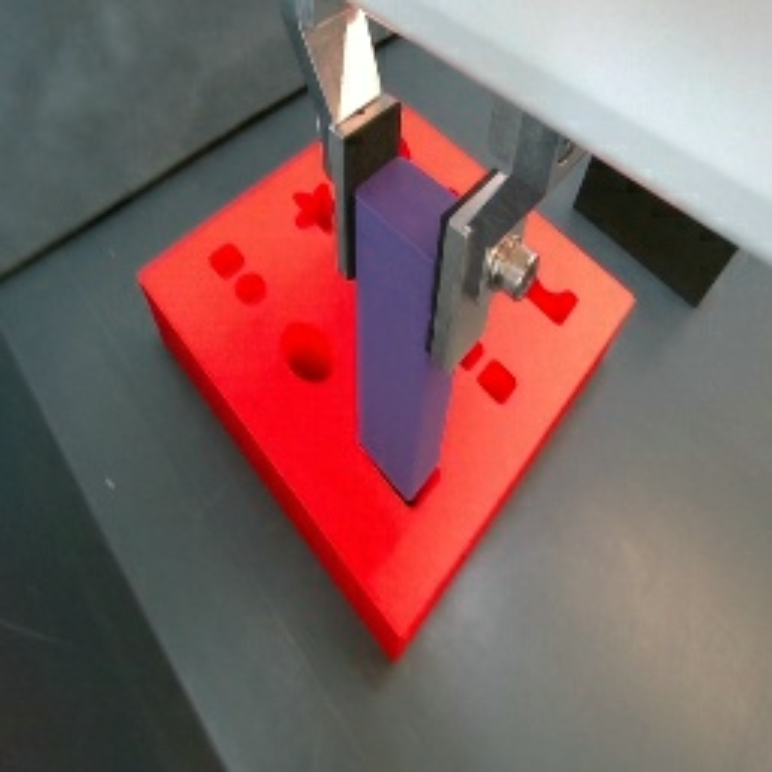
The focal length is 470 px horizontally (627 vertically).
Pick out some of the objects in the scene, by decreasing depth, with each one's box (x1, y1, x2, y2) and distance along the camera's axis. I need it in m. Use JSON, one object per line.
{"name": "black block", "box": [576, 160, 736, 308], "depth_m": 0.366}
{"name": "red board with holes", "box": [142, 112, 633, 657], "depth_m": 0.291}

